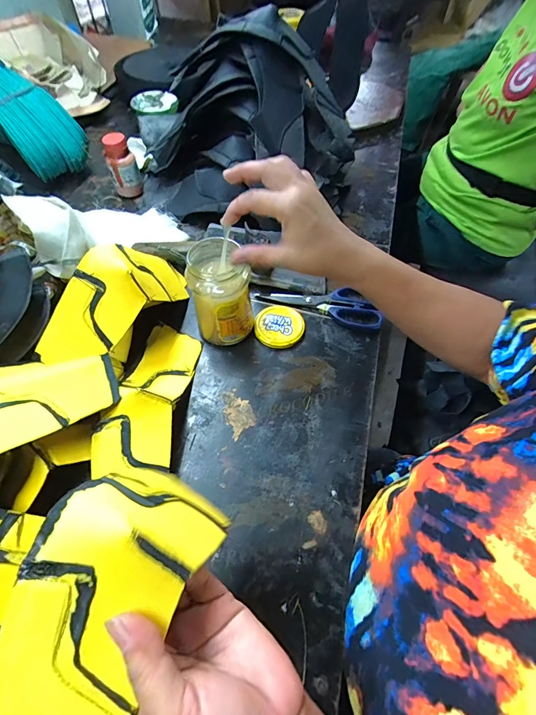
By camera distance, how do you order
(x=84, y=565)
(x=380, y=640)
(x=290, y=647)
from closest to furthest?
(x=84, y=565) < (x=380, y=640) < (x=290, y=647)

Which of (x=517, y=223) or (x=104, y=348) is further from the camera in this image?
(x=517, y=223)

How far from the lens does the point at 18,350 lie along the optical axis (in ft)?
1.408

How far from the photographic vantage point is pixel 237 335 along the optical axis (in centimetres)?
47.1

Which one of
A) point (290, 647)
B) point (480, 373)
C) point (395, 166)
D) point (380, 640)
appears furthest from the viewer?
point (395, 166)

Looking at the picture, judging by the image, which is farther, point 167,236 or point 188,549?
point 167,236

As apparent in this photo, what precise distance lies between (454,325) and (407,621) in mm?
269

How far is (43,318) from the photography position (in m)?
0.441

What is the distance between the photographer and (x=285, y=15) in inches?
37.55

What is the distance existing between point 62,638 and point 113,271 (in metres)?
0.328

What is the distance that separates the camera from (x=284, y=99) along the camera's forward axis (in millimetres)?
542

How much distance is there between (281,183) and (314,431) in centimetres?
27.6

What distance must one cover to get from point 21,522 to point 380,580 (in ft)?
1.078

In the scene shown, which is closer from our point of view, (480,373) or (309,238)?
(309,238)

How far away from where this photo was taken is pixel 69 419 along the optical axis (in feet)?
1.155

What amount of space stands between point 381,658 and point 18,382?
0.405 metres

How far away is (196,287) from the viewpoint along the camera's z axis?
16.14 inches

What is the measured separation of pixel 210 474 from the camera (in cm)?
39.6

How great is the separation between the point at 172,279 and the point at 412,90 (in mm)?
2175

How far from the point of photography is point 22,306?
1.373 ft

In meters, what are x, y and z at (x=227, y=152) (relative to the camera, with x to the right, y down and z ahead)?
(-0.066, -0.339, 0.576)

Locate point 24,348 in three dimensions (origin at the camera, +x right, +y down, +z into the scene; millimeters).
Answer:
(-304, -11, 434)

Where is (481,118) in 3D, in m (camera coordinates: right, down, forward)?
(0.422, -0.473, 0.690)
